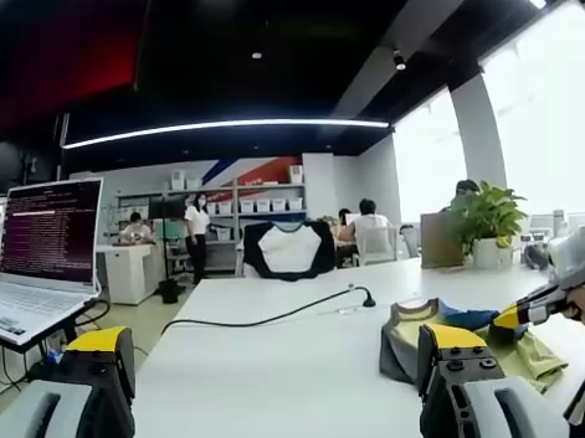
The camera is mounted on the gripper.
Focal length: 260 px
The depth gap between the table at pixel (x=282, y=416) and the farther pixel (x=458, y=168) is 2.6m.
In the depth comparison of the black-and-white shirt at pixel (x=288, y=248) and pixel (x=216, y=403), the closer one is pixel (x=216, y=403).
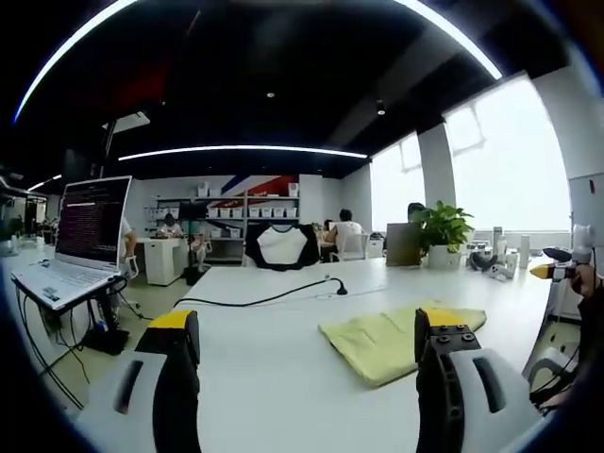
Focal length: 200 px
The depth gap between pixel (x=314, y=347) and the farther pixel (x=160, y=295) is 1.8m.
In the depth comparison of pixel (x=273, y=144) and the folded pale yellow garment at pixel (x=393, y=339), the closer one is the folded pale yellow garment at pixel (x=393, y=339).
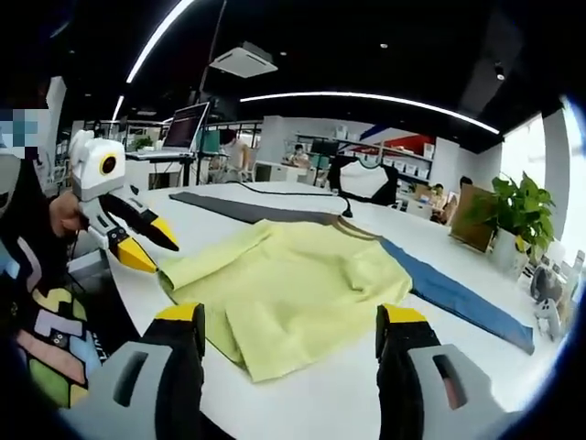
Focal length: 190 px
The depth gap between pixel (x=437, y=287) and the farther pixel (x=410, y=164) is 3.9m.
In the depth comparison of pixel (x=369, y=128) and the yellow garment at pixel (x=293, y=289), the closer one is the yellow garment at pixel (x=293, y=289).
